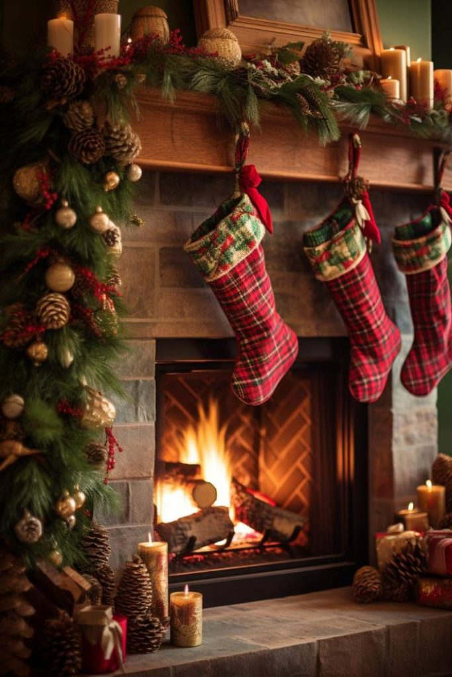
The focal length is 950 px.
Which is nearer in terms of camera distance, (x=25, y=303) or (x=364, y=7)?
(x=25, y=303)

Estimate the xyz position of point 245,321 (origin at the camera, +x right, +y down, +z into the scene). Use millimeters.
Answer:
(52, -45, 2553)

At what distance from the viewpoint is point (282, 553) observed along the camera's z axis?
2947 millimetres

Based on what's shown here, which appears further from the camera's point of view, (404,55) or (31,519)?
(404,55)

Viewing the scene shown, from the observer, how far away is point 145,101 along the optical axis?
93.1 inches

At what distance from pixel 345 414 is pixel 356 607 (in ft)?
1.94

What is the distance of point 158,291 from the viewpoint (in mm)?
2557

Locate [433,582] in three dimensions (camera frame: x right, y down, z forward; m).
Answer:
(0.59, 0.70, 2.70)

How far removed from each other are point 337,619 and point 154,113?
143 cm

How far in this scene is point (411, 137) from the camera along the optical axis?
281cm

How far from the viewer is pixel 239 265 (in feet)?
8.20

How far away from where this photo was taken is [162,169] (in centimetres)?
247

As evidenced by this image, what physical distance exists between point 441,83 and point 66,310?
4.75 ft

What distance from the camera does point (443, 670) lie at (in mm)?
2631

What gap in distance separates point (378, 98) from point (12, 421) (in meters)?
1.34

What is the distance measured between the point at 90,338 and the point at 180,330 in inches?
15.6

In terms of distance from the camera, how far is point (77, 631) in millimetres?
2135

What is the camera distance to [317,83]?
2490 mm

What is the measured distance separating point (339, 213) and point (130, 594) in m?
1.21

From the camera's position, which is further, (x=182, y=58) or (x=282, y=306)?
(x=282, y=306)

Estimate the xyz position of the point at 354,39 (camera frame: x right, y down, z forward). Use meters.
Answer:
(0.38, -0.90, 2.84)
